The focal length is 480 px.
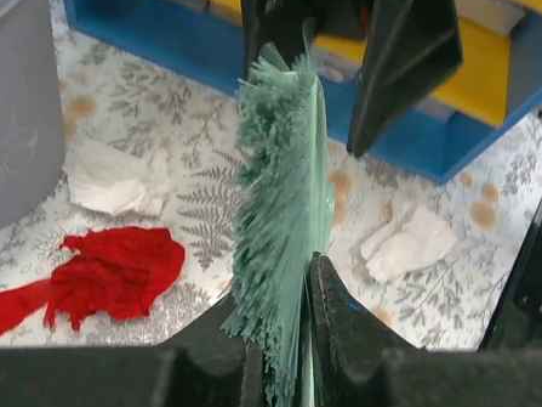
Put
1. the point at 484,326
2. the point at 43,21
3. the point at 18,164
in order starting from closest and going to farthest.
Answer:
the point at 43,21
the point at 18,164
the point at 484,326

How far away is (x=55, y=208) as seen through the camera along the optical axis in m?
0.488

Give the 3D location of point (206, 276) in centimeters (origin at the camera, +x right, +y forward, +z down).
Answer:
(-6.5, 49.4, 7.5)

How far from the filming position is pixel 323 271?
0.122 m

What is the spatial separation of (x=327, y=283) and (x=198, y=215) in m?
0.418

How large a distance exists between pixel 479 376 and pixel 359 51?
18.83 inches

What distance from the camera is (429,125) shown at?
2.102 feet

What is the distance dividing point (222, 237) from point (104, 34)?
0.948ft

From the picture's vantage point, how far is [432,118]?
25.49 inches

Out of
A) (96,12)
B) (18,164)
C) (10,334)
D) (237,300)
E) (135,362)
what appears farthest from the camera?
(96,12)

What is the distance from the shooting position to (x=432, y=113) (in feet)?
2.108

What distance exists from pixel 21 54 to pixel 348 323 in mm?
311

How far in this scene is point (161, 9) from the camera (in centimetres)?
61.9

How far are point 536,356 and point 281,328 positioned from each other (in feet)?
0.216

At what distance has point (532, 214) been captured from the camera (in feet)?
2.093

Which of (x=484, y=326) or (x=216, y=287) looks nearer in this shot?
(x=216, y=287)

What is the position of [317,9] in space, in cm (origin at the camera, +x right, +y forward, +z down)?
(2.9, 29.2, -12.0)

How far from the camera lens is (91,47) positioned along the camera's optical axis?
58.2 cm

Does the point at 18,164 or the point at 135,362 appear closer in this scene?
the point at 135,362

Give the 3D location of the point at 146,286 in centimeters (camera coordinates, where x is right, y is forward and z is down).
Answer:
(-11.8, 45.9, 7.8)

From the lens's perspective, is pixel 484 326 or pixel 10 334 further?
pixel 484 326

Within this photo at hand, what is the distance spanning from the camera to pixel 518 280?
0.580 meters

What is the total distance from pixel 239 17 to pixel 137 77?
157 millimetres
